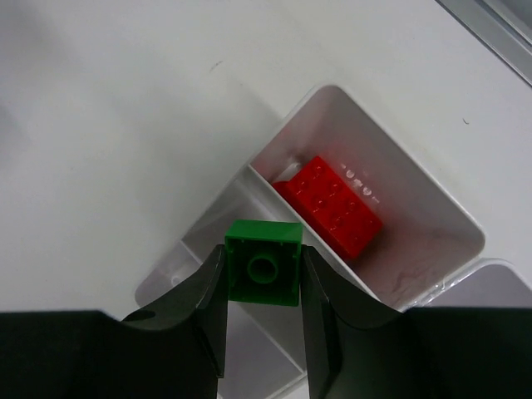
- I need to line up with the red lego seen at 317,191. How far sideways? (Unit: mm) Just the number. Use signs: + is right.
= +32
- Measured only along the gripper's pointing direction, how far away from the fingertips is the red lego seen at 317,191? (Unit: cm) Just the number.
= 6.1
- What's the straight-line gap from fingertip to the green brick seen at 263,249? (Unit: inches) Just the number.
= 0.7
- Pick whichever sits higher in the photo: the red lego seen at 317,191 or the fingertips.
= the red lego seen at 317,191
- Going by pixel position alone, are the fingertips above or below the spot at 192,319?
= above
